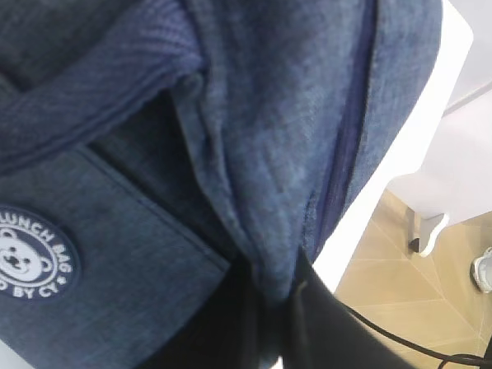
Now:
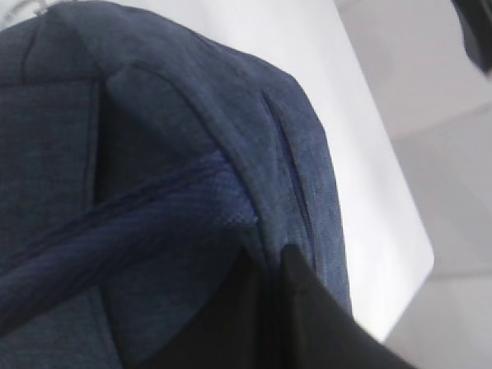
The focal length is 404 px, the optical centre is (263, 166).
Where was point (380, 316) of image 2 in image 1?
[441, 57]
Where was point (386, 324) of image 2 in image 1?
[451, 65]
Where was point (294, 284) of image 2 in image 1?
on the gripper
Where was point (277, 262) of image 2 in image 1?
on the gripper
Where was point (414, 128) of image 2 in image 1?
out of view
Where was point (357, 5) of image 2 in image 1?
out of view
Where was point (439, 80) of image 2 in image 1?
out of view
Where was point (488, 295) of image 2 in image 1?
out of view
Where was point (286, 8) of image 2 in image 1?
out of view
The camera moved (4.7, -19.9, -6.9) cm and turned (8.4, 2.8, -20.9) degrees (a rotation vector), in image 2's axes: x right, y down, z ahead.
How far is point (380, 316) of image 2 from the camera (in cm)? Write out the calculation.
Match in image 1: (441, 57)
Lens distortion: small
Without the rotation = (441, 57) rotated by (-8.4, -2.8, 20.9) degrees = (431, 183)
Disparity in y = 183 - 316 = -133 px
Pixels from centre = 183 - 166 = 17 px
Depth = (focal length · move down - pixels from centre · move ahead) / disparity = (404 · (-19.9) - 17 · (-6.9)) / (-133) = (-8039.6 - (-117.3)) / (-133) = -7922.3 / (-133) = 59.6 cm
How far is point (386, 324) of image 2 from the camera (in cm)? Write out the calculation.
Match in image 1: (451, 65)
Lens distortion: small
Without the rotation = (451, 65) rotated by (-8.4, -2.8, 20.9) degrees = (438, 193)
Disparity in y = 193 - 324 = -131 px
Pixels from centre = 193 - 166 = 27 px
Depth = (focal length · move down - pixels from centre · move ahead) / disparity = (404 · (-19.9) - 27 · (-6.9)) / (-131) = (-8039.6 - (-186.3)) / (-131) = -7853.3 / (-131) = 59.9 cm
